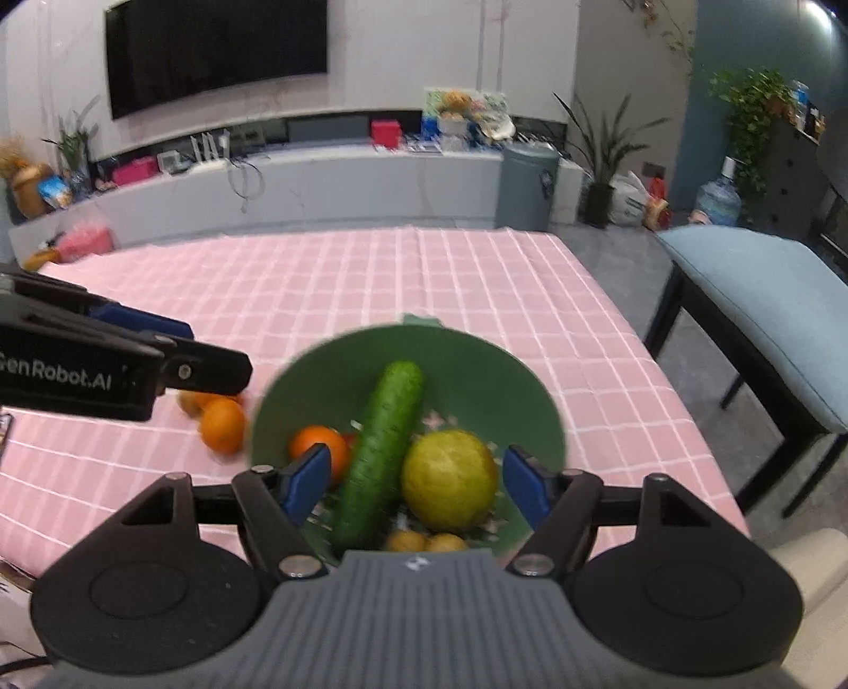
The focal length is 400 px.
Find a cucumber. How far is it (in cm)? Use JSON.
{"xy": [382, 451], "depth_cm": 25.4}
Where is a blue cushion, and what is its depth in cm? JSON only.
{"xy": [753, 297], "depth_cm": 37.6}
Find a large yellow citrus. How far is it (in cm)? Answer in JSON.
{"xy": [451, 480], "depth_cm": 23.2}
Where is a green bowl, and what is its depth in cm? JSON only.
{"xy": [477, 345], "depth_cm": 29.8}
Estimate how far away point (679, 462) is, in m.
0.30
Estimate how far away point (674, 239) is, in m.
0.53
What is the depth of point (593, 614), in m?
0.04
